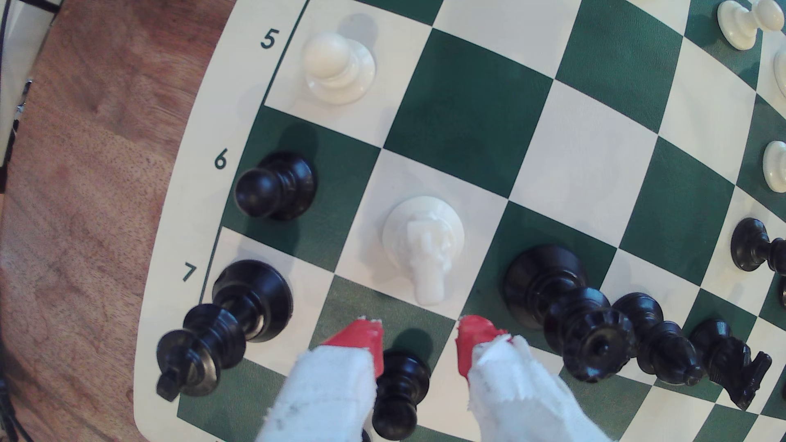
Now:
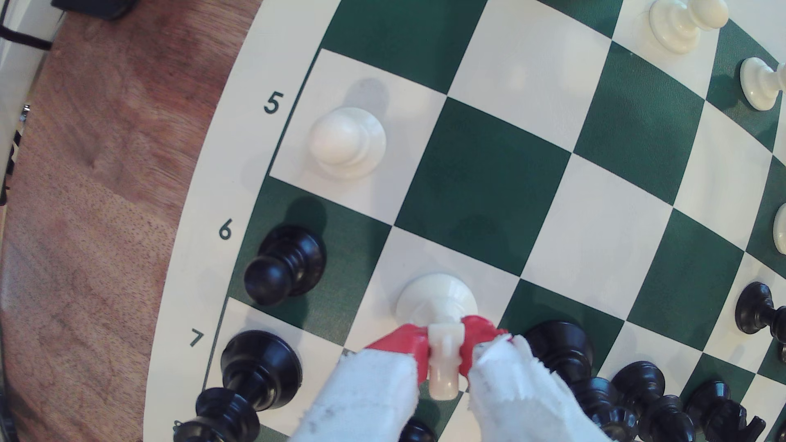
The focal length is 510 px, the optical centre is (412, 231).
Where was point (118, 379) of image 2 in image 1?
[110, 324]
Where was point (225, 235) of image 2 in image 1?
[220, 164]
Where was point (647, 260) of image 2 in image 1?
[635, 186]
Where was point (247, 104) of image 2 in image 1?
[245, 41]
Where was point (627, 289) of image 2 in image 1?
[617, 216]
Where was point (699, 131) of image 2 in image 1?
[679, 64]
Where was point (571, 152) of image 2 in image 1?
[553, 79]
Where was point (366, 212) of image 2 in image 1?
[356, 136]
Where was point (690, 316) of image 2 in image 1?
[684, 248]
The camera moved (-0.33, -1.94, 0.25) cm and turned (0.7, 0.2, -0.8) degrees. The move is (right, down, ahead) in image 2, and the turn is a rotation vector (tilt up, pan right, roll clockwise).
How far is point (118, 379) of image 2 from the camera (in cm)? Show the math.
In image 1: (110, 324)
Lens distortion: too large to triangulate
Estimated depth ≈ 14.2 cm
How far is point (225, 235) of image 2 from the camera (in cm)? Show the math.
In image 1: (220, 164)
Lens distortion: too large to triangulate
Estimated depth ≈ 13.3 cm
